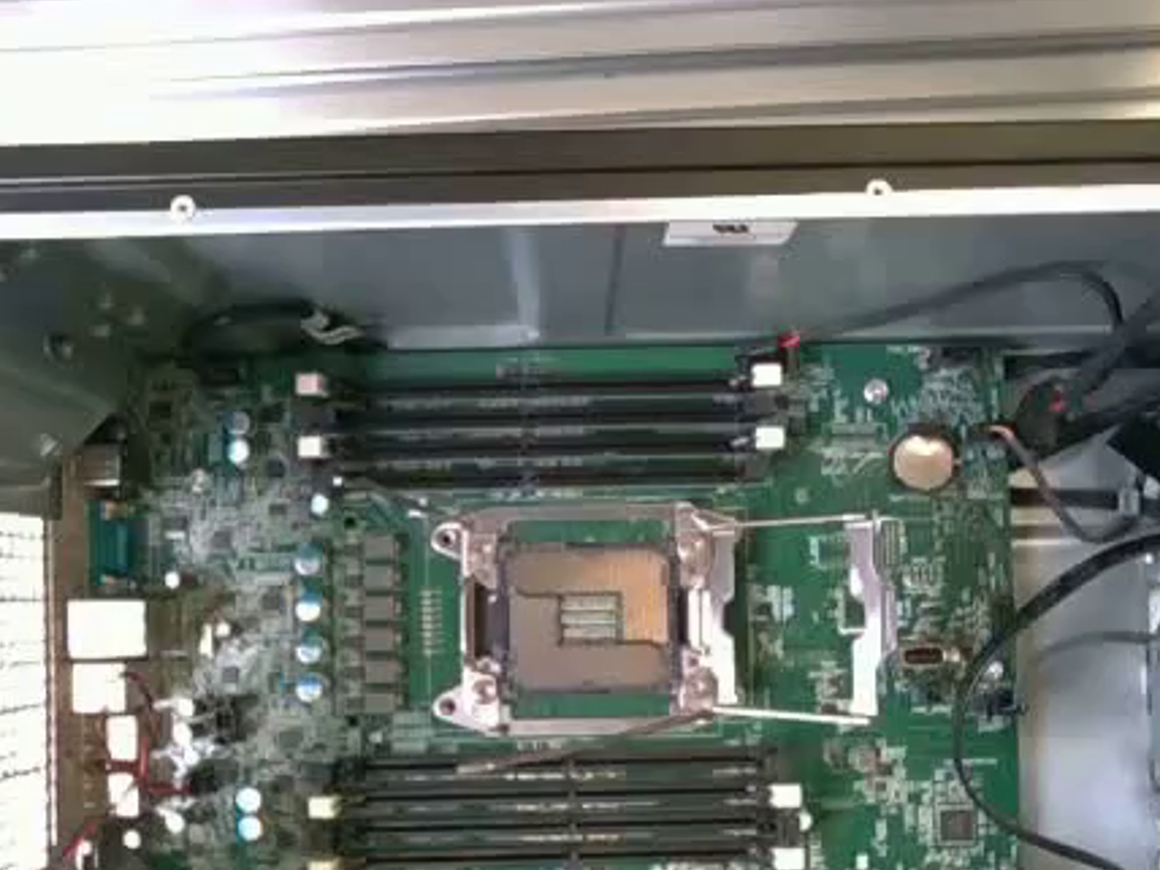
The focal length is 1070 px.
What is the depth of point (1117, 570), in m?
0.370
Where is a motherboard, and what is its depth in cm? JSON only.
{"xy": [548, 643], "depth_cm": 35.6}
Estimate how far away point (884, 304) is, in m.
0.309
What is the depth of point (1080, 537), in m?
0.349
